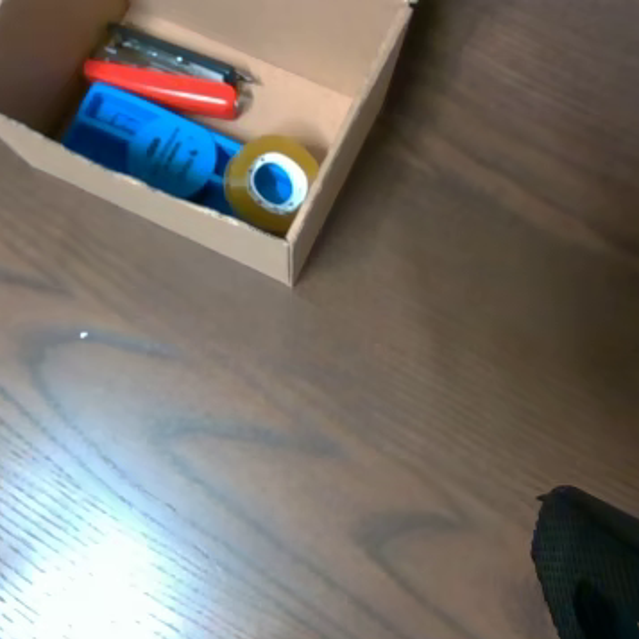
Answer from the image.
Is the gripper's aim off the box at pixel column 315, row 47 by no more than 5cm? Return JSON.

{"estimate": false}

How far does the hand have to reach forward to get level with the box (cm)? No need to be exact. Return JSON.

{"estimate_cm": 30}

